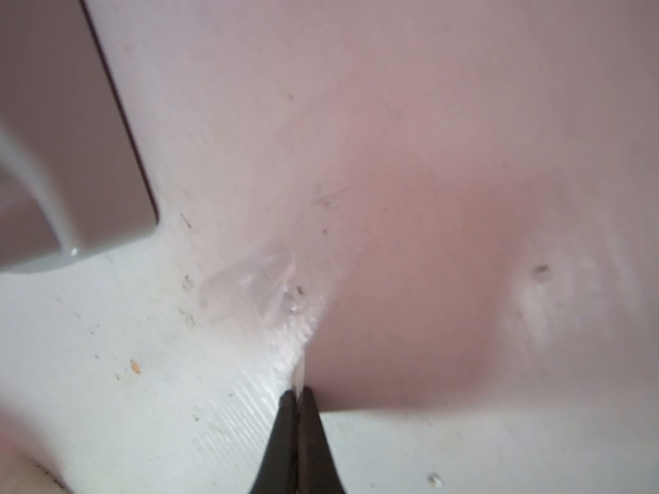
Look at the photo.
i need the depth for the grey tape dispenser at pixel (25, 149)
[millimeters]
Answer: 53 mm
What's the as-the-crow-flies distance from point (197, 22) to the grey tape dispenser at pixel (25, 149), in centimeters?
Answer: 4.5 cm
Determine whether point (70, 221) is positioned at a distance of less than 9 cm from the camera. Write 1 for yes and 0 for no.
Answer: 1
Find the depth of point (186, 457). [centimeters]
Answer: 13.7 cm
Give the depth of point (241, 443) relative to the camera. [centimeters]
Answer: 11.9 cm
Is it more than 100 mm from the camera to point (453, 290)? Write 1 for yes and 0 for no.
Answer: 0
